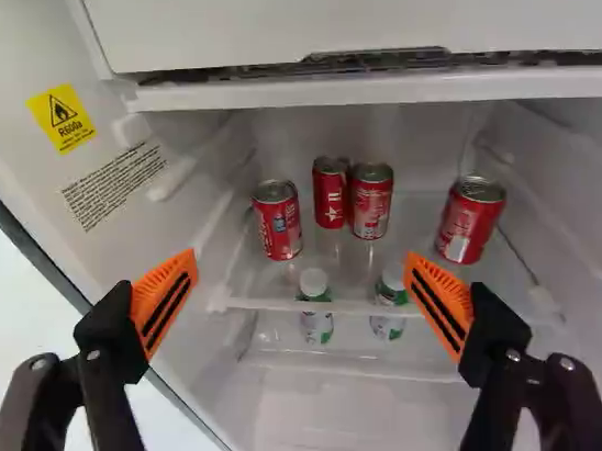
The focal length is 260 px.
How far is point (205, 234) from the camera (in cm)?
30.2
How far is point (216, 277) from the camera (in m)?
0.34
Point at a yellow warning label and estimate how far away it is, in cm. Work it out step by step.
Position in the image: (59, 113)
Endpoints: (43, 128), (83, 105)
Size in pixels = sqrt((83 - 43)^2 + (128 - 105)^2) = 46 px
Real size ≈ 2.6 cm
Distance from the camera = focal length * real size / size in pixels = 260 * 2.6 / 46 = 14.7 cm
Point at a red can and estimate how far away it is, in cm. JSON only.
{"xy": [475, 204], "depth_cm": 29.1}
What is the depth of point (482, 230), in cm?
30.6
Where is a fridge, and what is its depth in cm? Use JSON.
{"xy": [201, 58], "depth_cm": 15.9}
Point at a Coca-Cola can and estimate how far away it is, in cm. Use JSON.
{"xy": [372, 179], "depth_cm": 33.5}
